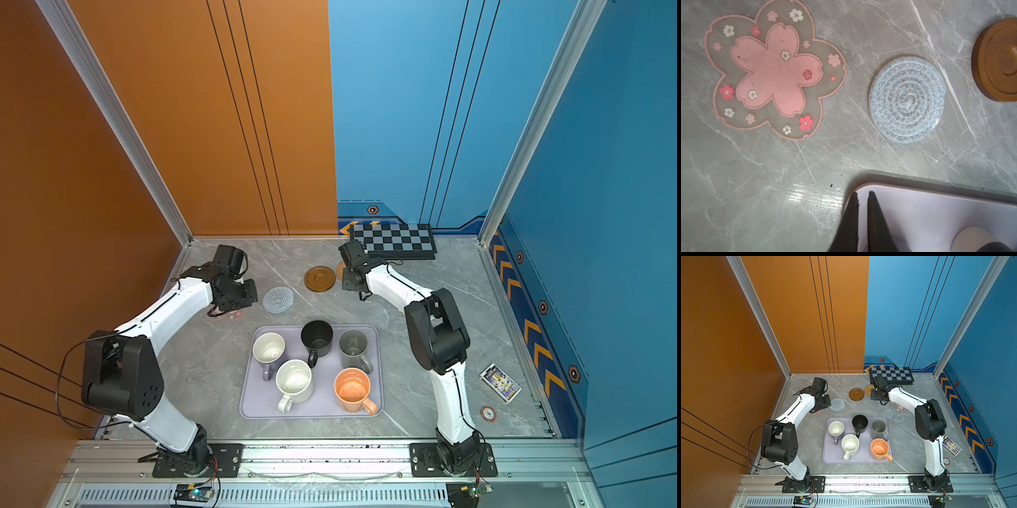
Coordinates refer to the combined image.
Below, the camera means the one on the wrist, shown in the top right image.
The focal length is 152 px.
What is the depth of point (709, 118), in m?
0.173
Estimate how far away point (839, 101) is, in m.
0.193
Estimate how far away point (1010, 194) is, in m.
0.238
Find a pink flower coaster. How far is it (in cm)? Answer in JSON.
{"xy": [774, 68], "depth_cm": 17.8}
